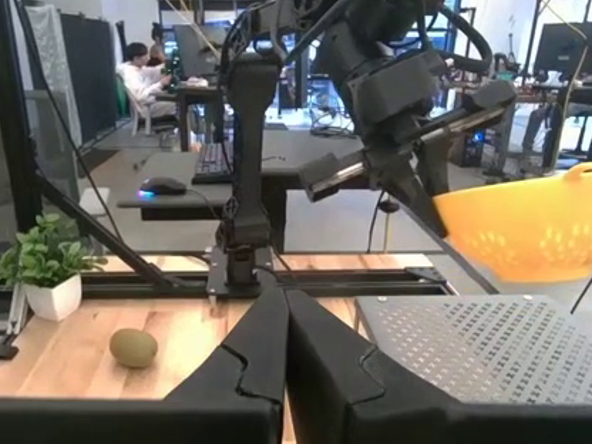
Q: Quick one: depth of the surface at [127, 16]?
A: about 5664 mm
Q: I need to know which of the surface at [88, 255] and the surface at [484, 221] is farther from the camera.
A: the surface at [88, 255]
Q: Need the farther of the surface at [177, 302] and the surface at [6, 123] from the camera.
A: the surface at [177, 302]
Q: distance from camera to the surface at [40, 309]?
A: about 730 mm
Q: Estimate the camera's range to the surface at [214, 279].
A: about 854 mm
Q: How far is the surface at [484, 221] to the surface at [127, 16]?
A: about 6333 mm
